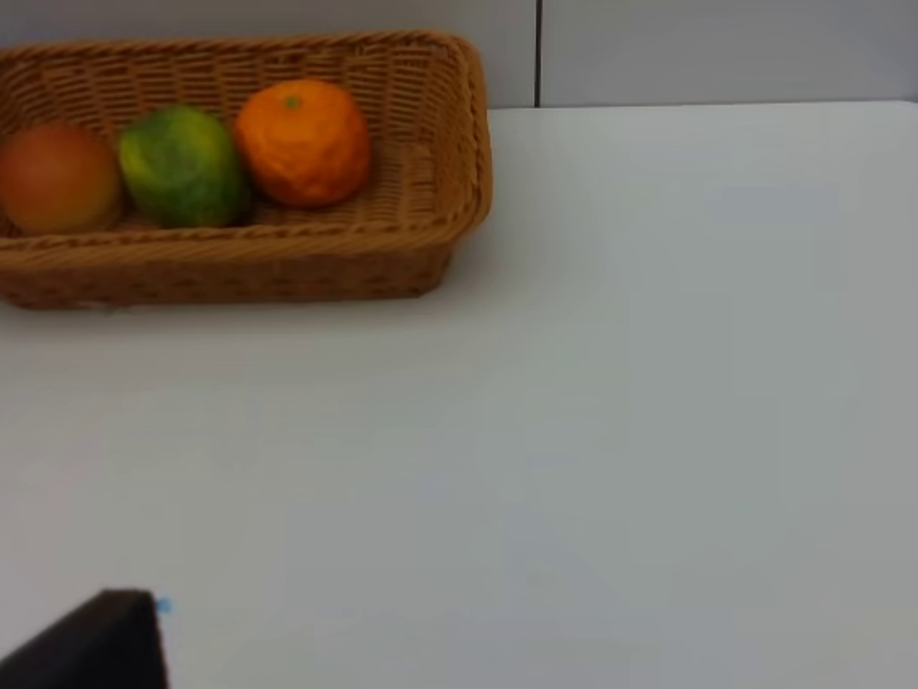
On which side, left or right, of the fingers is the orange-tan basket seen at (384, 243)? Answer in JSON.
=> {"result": "left"}
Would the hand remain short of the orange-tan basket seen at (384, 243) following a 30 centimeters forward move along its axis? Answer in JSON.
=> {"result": true}
